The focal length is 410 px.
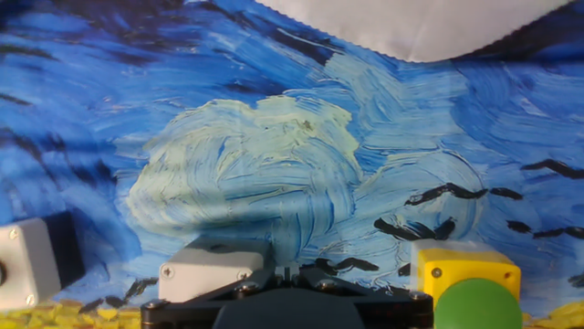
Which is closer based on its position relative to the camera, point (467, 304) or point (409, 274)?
point (467, 304)

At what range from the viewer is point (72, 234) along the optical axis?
15.94 inches

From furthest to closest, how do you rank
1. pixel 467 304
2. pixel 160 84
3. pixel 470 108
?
pixel 160 84, pixel 470 108, pixel 467 304

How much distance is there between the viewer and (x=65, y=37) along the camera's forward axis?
391 millimetres

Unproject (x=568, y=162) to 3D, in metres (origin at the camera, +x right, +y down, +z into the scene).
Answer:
(0.237, 0.001, 0.359)

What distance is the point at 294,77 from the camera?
1.230 ft

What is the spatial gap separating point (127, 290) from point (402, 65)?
0.338 meters

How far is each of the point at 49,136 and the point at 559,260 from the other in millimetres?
485

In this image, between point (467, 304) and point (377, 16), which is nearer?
point (467, 304)

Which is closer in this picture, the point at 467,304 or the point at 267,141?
the point at 467,304

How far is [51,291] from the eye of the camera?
36.1cm

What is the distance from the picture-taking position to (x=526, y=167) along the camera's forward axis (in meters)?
0.362

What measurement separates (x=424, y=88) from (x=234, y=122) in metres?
0.174

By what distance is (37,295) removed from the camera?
1.134 ft

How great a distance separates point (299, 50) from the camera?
1.224 ft

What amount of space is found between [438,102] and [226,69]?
0.634 feet

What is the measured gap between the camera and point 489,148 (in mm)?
364

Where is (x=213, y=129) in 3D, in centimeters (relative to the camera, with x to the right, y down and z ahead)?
(-7.7, -3.0, 38.6)

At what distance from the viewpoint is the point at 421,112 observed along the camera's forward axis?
36.7 cm

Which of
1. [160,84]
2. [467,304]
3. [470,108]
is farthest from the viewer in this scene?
[160,84]

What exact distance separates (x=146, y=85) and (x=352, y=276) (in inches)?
10.34

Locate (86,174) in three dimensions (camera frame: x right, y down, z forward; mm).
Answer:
(-202, 13, 400)
